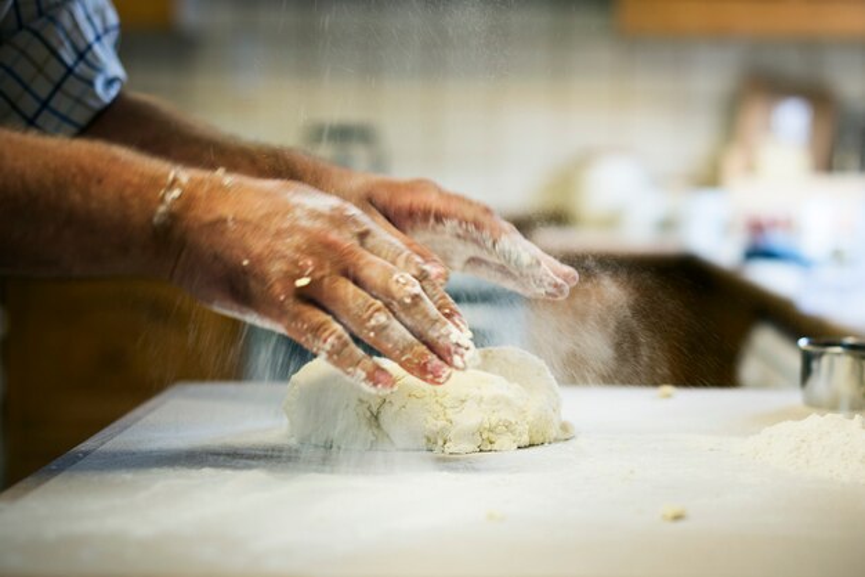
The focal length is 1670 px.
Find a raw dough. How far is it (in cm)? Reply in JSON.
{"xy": [430, 411], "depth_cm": 97.3}
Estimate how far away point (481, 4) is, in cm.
116.7
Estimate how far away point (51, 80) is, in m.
1.217
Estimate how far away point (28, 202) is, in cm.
92.5
